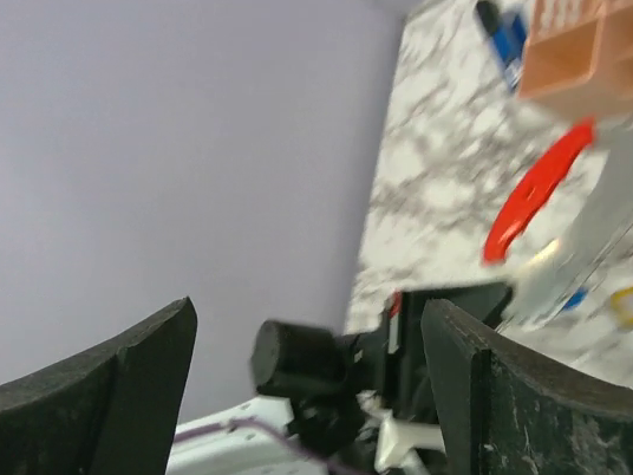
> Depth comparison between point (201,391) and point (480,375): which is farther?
point (201,391)
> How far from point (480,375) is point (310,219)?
771 mm
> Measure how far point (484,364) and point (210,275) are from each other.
725 mm
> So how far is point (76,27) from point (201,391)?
598 mm
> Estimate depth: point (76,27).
700 mm
